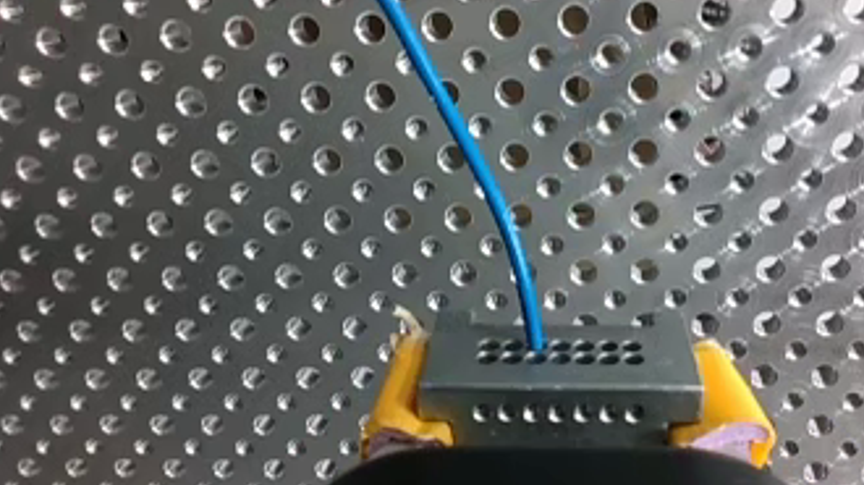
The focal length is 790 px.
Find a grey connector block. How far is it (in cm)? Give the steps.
Pixel: (595, 391)
Edge pixels: (422, 378), (697, 378)
Size in the image = 697 − 422 = 275 px
Physical size ≈ 4.4 cm
Distance = focal length × physical size ÷ size in the image = 790 × 4.4 ÷ 275 = 12.6 cm
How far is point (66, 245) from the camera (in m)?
0.270
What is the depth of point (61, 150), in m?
0.256
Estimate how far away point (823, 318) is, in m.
0.264
